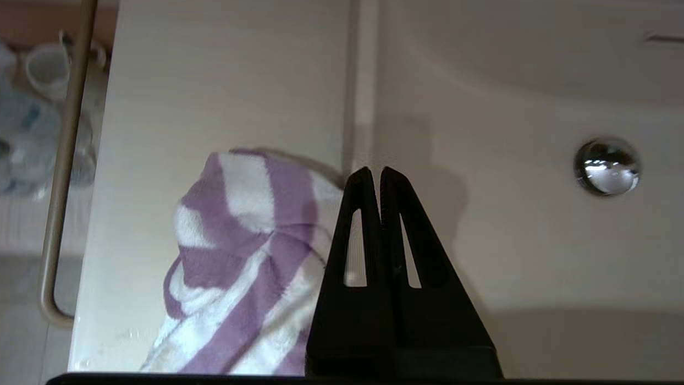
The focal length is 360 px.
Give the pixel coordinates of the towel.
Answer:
[240, 257]

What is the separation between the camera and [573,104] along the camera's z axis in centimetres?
38.5

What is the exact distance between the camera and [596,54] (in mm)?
344

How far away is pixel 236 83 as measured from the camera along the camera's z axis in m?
0.32

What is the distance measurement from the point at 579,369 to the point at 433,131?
0.27 m

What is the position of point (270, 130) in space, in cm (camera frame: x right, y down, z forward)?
(-6.4, -5.5, 32.0)

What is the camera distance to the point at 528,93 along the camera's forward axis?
0.38 meters

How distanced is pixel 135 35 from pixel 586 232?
0.48 meters

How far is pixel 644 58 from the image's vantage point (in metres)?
0.34

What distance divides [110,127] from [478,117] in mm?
355

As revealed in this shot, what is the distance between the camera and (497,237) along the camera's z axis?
358mm

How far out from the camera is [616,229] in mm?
369

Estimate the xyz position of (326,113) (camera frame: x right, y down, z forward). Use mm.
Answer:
(-14, -72, 326)

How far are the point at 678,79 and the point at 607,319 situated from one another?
25.6 cm

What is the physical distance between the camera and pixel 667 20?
31.7 cm
